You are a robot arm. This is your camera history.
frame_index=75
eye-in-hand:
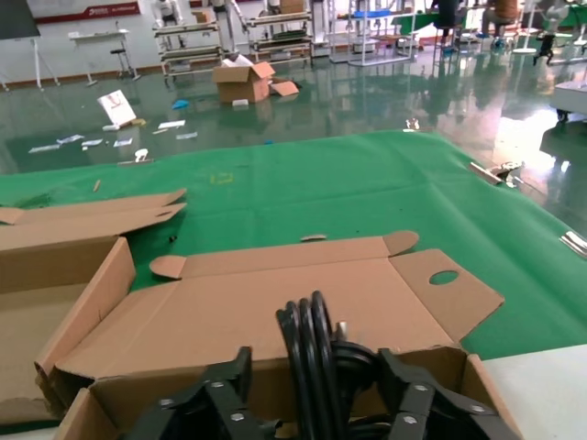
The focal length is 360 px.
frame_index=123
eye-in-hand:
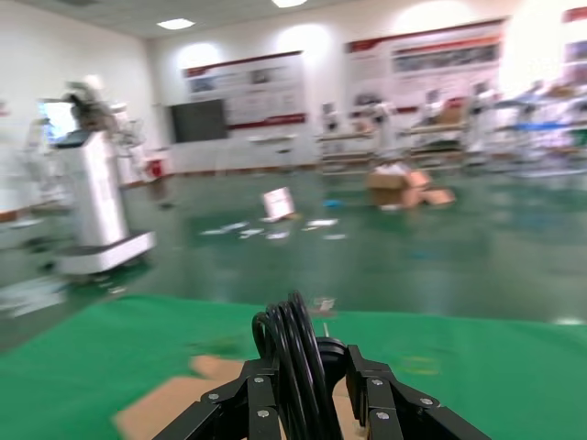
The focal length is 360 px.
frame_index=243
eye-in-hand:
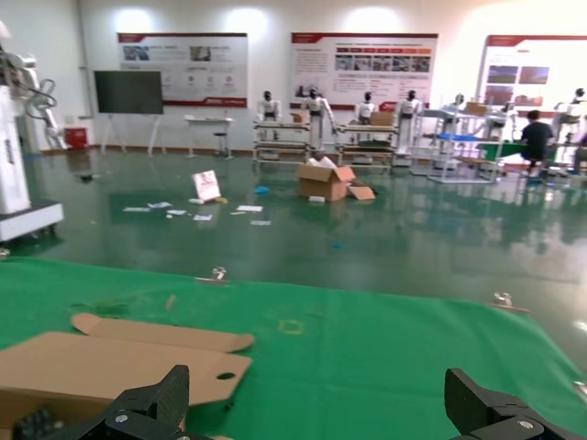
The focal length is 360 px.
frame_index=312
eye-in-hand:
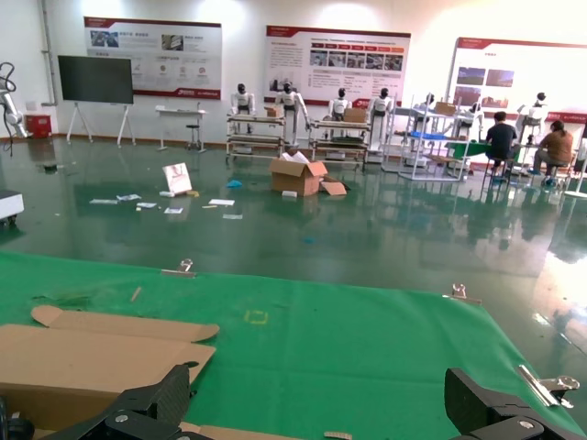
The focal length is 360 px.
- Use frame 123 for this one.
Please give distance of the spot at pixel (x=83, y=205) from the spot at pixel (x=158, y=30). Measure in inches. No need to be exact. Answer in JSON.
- {"answer_in": 227}
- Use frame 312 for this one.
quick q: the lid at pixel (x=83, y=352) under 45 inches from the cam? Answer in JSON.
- {"answer": true}
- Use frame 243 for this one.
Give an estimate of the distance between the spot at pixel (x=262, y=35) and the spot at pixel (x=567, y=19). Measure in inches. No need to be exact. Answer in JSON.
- {"answer_in": 198}
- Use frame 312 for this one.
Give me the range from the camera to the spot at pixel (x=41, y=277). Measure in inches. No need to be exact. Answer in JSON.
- {"answer_in": 28}
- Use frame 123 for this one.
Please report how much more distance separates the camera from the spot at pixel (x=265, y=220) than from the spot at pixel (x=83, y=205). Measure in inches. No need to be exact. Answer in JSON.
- {"answer_in": 58}
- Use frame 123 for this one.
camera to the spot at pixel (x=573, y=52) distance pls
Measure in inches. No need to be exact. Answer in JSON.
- {"answer_in": 220}
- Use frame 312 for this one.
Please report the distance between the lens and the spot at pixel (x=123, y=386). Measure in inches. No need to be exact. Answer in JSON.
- {"answer_in": 16}
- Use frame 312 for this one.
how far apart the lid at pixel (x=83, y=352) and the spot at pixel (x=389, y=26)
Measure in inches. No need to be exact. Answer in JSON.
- {"answer_in": 281}
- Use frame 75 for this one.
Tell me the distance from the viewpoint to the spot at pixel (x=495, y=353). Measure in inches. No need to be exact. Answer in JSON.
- {"answer_in": 11}
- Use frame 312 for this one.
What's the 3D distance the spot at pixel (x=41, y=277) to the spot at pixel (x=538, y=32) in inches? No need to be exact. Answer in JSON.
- {"answer_in": 304}
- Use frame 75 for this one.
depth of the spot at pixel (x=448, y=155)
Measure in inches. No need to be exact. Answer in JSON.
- {"answer_in": 25}
